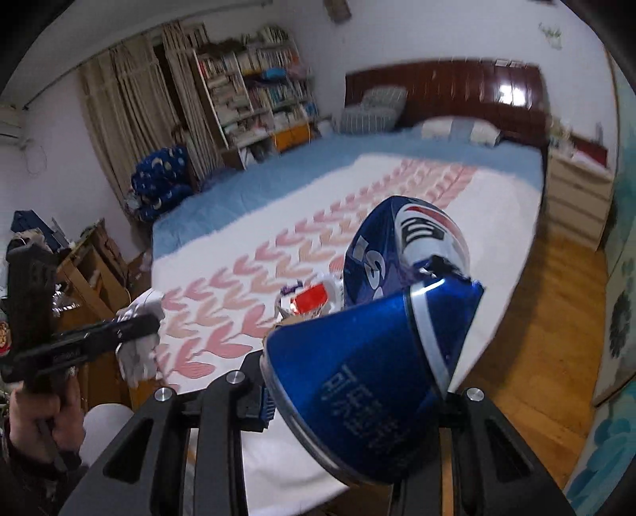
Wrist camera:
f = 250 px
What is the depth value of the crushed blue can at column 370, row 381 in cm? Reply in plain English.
It's roughly 6.4 cm from the lens.
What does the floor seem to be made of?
The floor looks like it's made of wood.
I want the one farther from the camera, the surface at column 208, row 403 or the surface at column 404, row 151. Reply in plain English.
The surface at column 404, row 151 is deeper.
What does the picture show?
A gripper holds a crushed blue drink can in a bedroom with a large bed, a full bookshelf and a wooden floor, while a hand holds another black device at the left.
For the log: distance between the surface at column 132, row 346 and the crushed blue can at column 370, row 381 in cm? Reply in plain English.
I'd say 19.9 cm.
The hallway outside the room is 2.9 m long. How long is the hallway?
The hallway is 2.9 m long.
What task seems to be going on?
Someone seems to be picking up trash with handheld grippers.
